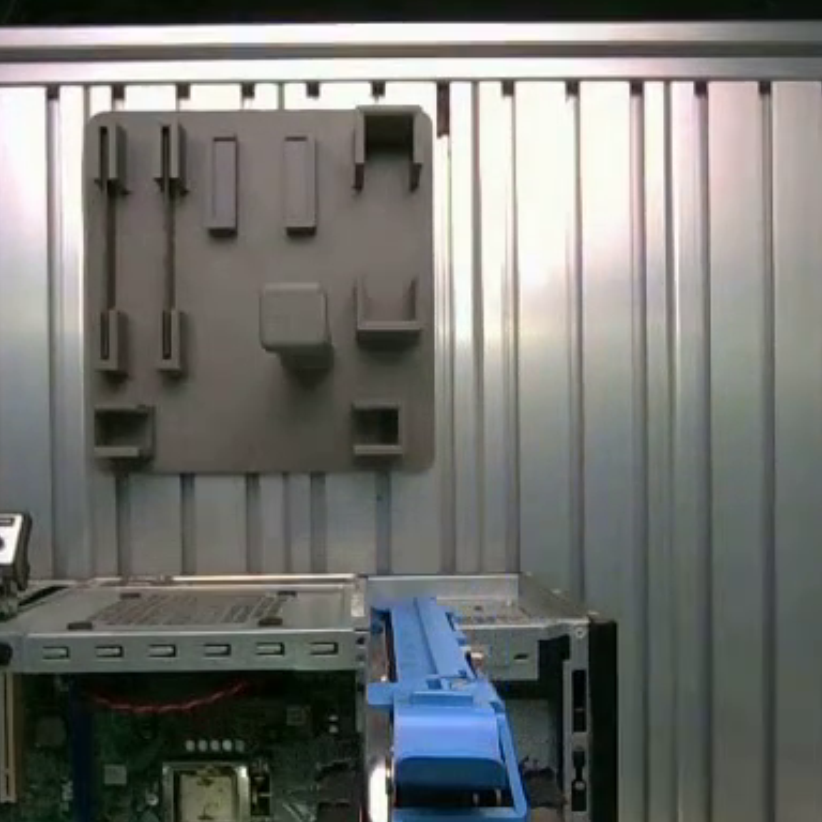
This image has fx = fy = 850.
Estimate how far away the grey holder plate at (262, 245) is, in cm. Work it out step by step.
True span ≈ 21.6 cm
Opposite edges: (257, 112), (263, 471)
Span in pixels = √((263 - 257)² + (471 - 112)²) = 359 px
Depth = focal length × true span / span in pixels = 850 × 21.6 / 359 = 51.1 cm
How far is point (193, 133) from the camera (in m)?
0.51
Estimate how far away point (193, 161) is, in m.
0.51
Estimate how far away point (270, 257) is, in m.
0.51
